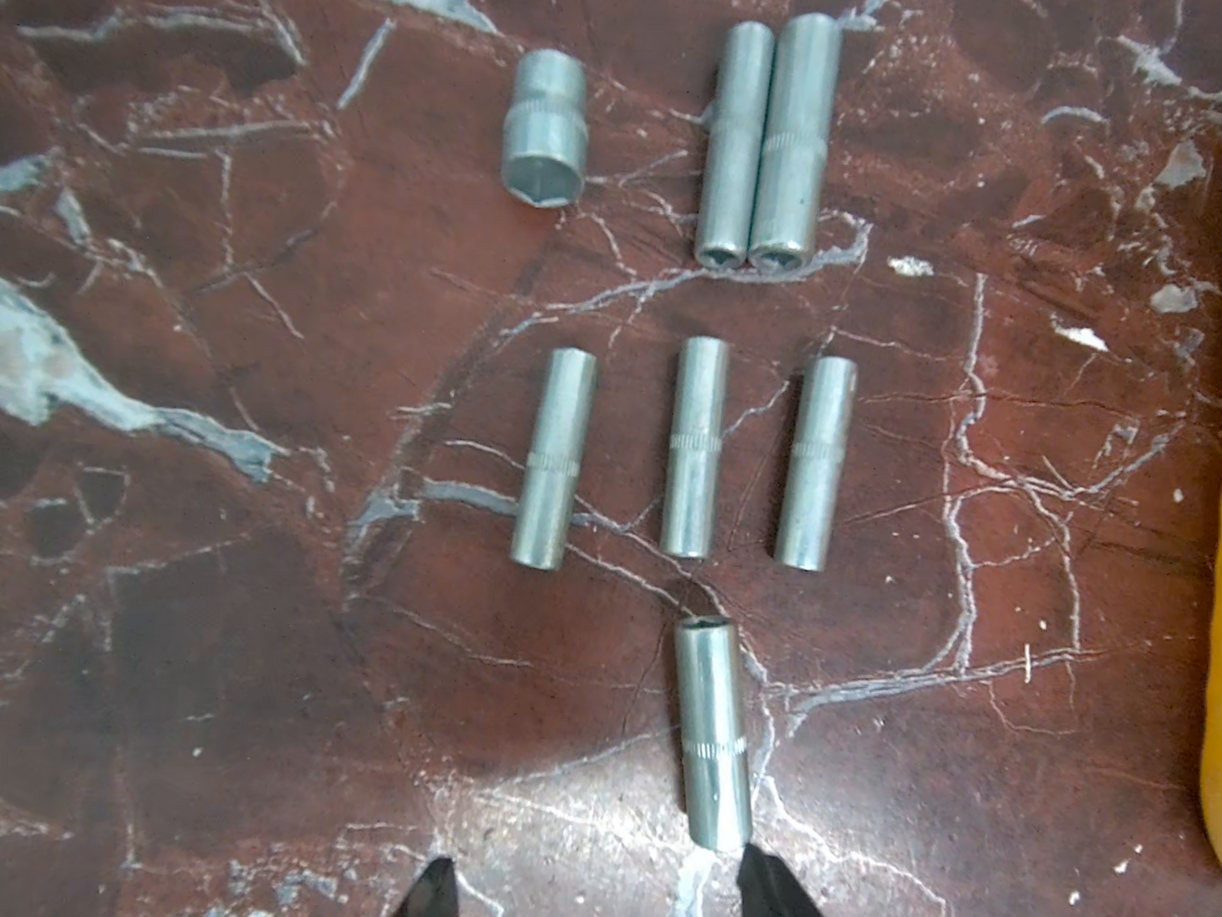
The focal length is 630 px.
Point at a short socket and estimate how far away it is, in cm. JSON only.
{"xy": [544, 121], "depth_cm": 12.7}
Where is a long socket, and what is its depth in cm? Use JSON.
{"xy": [830, 381], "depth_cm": 14.3}
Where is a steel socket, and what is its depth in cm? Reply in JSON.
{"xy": [805, 71], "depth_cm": 13.7}
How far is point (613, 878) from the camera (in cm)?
15.2
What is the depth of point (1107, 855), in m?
0.166
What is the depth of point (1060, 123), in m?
0.158
